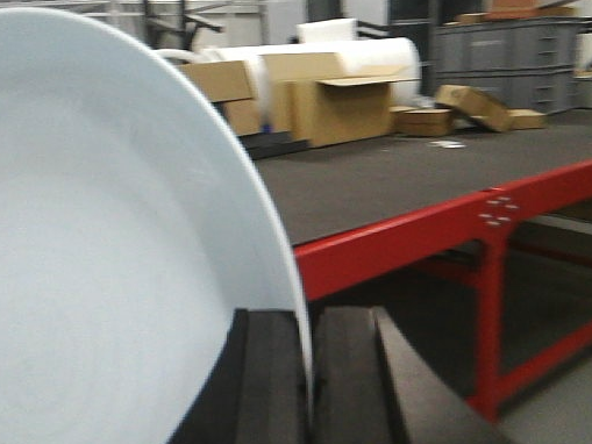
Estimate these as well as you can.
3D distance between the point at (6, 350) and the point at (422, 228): 89.3cm
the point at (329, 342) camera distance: 10.5cm
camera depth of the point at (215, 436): 8.1cm
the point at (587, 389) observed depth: 191.3cm
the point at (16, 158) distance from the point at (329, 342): 12.0cm
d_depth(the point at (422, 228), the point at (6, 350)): 83.8cm
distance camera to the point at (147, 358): 16.4cm
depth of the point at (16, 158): 17.4cm
